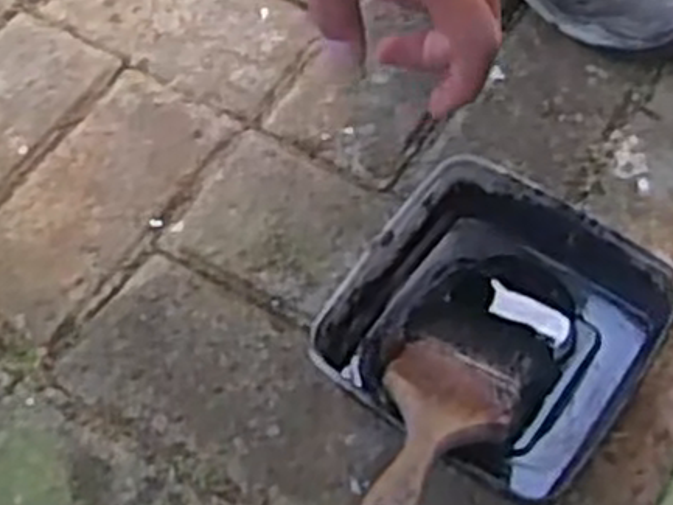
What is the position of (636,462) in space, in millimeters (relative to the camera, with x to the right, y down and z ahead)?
(163, 114, 606)

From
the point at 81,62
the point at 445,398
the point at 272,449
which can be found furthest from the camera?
the point at 81,62

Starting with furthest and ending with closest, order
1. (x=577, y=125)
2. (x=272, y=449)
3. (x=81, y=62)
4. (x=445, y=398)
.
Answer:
(x=81, y=62) → (x=577, y=125) → (x=272, y=449) → (x=445, y=398)

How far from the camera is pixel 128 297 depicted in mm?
694

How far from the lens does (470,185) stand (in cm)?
65.3

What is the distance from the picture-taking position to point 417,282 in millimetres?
675

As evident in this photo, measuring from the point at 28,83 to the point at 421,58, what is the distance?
42.4 centimetres

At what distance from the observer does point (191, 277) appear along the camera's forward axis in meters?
0.70

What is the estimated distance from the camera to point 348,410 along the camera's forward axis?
0.64m

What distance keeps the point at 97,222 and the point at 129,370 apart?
111mm

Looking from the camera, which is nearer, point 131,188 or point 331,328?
point 331,328

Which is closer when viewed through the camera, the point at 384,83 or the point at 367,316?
the point at 367,316

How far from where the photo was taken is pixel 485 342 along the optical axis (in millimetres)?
611

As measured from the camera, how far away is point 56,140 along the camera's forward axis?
762 mm

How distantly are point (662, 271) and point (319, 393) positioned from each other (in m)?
0.20

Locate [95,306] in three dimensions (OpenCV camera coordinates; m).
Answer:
(-0.149, 0.033, 0.693)

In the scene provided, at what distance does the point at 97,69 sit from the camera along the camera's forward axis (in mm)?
792

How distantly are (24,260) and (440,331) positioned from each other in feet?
0.91

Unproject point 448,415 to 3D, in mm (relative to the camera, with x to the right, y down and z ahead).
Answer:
(56, 82, 559)

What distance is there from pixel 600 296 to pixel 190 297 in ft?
0.81

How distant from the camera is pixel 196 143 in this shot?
750 mm

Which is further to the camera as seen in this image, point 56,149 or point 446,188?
point 56,149

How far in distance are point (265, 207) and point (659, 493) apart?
295 mm
